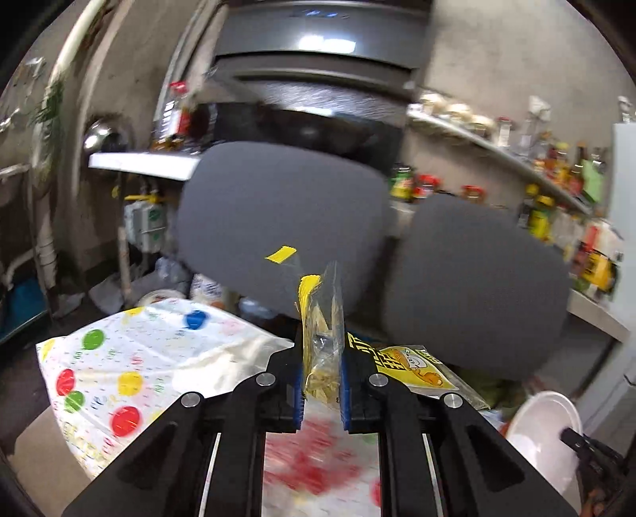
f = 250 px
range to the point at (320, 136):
572 millimetres
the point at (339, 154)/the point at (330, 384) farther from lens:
The point at (339, 154)
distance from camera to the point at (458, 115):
552 millimetres
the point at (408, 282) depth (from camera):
357 millimetres
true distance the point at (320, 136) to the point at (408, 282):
446 millimetres
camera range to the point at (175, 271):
1052 millimetres
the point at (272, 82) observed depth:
746 millimetres
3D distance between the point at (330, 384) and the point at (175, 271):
1199 millimetres
